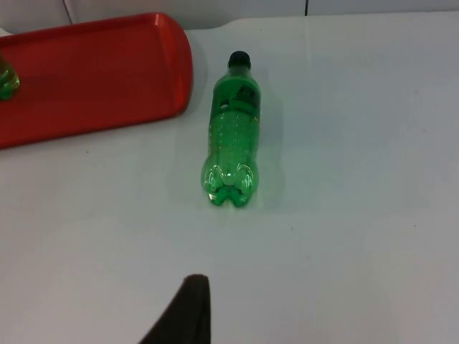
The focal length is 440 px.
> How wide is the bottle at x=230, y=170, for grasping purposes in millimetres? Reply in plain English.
The bottle at x=230, y=170 is approximately 58 mm in width.
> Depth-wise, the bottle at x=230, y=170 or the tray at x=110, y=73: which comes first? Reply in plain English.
Of the bottle at x=230, y=170 and the tray at x=110, y=73, the lower depth value goes to the bottle.
